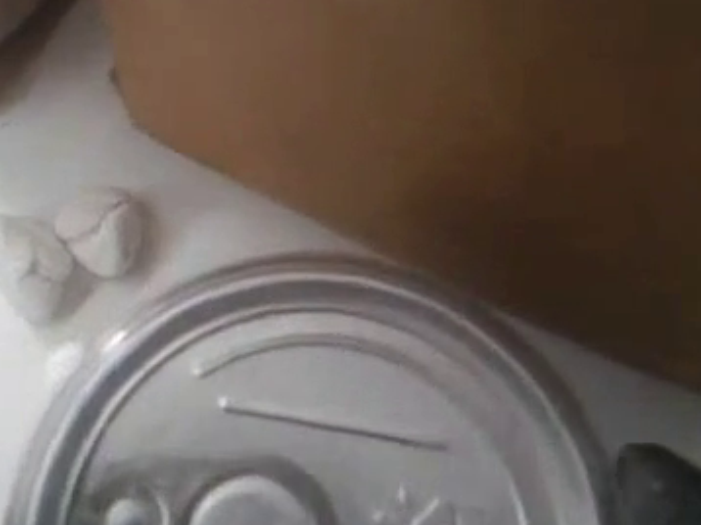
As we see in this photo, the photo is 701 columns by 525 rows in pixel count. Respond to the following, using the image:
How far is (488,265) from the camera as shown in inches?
8.90

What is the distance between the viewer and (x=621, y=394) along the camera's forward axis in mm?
254

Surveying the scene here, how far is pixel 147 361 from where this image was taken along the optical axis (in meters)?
0.121

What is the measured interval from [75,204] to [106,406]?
0.450 feet

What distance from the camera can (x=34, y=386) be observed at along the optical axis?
0.775 ft

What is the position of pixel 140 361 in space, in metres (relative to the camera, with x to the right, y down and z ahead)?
(-0.027, 0.013, 0.121)

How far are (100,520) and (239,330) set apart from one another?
29 millimetres

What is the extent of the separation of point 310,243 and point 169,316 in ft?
0.432

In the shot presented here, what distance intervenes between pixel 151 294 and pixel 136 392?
12.7 centimetres

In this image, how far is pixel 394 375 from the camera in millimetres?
125

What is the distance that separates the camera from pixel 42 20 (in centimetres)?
26.5

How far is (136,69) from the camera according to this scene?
0.222 meters

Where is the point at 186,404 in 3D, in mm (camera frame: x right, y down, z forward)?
(-21, 18, 121)

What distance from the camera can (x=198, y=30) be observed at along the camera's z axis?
191 millimetres

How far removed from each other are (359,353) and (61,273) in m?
0.137

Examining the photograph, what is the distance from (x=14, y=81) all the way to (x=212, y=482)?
177mm

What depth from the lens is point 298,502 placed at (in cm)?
11.9

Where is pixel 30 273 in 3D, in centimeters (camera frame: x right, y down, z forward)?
(-8.1, 0.3, 23.8)

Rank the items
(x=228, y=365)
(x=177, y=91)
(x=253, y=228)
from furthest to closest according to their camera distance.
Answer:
(x=253, y=228)
(x=177, y=91)
(x=228, y=365)

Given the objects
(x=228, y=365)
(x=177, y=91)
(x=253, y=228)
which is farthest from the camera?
(x=253, y=228)

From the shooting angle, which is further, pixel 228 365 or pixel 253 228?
pixel 253 228

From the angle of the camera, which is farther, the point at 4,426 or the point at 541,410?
the point at 4,426
